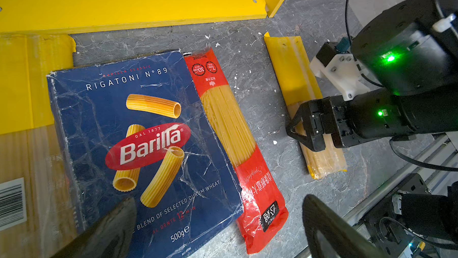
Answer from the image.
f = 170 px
Input: Quick check: is the red-ended bag at (263, 218) more than 300 mm away from the fingertips on the gripper, as the crow flies? (yes/no)
Output: no
Input: Straight-line from the fingertips, is the Barilla rigatoni pack at (142, 147) at most 100 mm away? (yes/no)
Output: no
